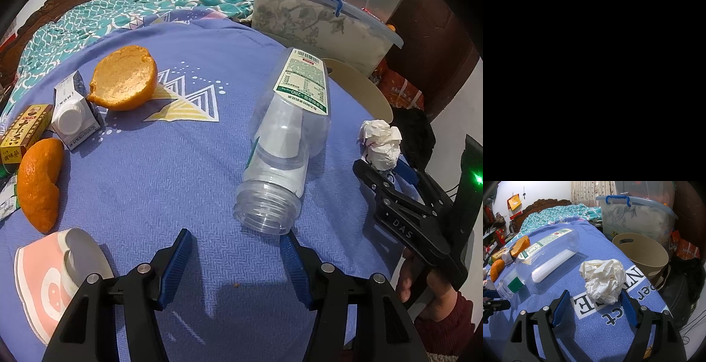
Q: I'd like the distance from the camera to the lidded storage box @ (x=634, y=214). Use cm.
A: 29.4 centimetres
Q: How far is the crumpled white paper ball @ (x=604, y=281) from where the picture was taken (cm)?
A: 9.8 centimetres
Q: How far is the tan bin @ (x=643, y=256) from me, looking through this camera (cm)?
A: 34.7 centimetres
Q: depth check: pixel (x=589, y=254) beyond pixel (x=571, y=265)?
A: yes
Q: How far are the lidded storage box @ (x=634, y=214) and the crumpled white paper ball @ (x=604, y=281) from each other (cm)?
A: 37.1 centimetres
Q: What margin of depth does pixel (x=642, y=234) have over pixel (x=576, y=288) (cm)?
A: 19.7 centimetres
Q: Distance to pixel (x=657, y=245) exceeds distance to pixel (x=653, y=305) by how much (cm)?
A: 17.6 centimetres
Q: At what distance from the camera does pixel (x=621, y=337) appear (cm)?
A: 7.6 centimetres
